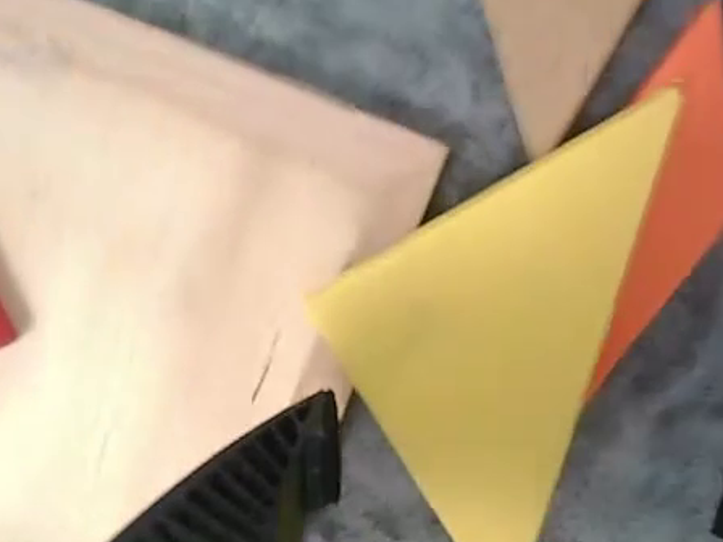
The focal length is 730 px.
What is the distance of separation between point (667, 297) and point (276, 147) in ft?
0.244

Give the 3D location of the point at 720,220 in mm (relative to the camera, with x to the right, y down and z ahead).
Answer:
(62, -9, 127)

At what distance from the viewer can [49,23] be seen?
0.128 m

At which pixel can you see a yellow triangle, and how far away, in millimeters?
[510,334], 122 millimeters

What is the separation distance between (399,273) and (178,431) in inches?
2.25

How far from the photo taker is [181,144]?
0.443 feet

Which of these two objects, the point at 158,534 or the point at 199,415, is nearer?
the point at 158,534

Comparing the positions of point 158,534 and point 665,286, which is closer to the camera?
point 158,534

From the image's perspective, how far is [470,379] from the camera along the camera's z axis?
0.408 feet

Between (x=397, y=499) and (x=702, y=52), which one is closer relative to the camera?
(x=702, y=52)

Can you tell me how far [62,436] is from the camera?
146 mm

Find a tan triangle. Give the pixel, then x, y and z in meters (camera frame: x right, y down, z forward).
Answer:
[568, 12], at (0.035, -0.043, 0.124)

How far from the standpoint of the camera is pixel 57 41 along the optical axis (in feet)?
0.423

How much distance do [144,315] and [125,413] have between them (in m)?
0.020

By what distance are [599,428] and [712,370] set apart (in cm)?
2.4

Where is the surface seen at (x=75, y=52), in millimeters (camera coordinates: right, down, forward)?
(-50, -38, 130)

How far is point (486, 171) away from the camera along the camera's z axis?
5.38 inches

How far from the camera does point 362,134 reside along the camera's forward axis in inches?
5.05

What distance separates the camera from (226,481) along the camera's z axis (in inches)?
3.94
